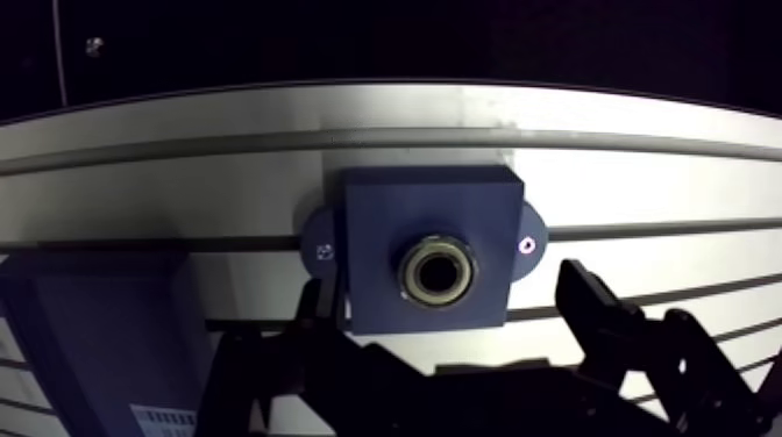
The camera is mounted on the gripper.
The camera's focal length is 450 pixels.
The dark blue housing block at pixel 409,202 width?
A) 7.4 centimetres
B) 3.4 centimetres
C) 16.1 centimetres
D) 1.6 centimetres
A) 7.4 centimetres

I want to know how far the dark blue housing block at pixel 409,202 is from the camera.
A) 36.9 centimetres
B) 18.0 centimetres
B) 18.0 centimetres

